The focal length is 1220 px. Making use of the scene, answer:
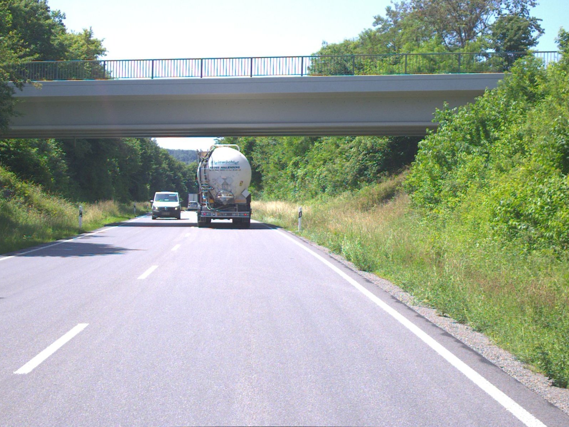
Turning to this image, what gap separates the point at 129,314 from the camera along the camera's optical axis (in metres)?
15.4

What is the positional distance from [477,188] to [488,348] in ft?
101

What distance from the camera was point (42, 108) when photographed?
63.3 meters

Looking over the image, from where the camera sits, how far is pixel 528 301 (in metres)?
15.6

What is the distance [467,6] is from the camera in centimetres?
7726

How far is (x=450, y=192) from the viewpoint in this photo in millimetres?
44619

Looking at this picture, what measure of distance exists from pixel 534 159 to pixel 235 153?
70.9 ft

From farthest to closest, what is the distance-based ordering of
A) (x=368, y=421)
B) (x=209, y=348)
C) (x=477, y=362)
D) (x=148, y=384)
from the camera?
(x=209, y=348) > (x=477, y=362) > (x=148, y=384) > (x=368, y=421)

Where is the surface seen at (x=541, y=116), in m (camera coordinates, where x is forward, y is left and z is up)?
(44.28, -9.31, 3.49)

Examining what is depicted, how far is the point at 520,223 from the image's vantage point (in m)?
32.9

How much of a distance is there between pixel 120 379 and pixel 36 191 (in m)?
64.0

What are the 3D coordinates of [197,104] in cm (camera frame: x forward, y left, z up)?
(6170, 443, 546)

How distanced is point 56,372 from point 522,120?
3739cm

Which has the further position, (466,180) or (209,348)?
(466,180)

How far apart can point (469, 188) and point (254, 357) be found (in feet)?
108

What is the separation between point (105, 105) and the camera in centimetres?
6269

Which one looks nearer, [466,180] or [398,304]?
[398,304]

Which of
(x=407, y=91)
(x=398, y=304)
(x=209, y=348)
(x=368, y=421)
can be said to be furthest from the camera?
(x=407, y=91)

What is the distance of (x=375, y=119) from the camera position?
2360 inches

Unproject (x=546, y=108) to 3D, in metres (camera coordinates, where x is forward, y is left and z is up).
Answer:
(46.55, -9.95, 3.97)

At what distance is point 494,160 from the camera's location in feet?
140

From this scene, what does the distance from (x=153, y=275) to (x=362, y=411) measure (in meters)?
14.1

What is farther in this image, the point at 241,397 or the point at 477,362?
the point at 477,362
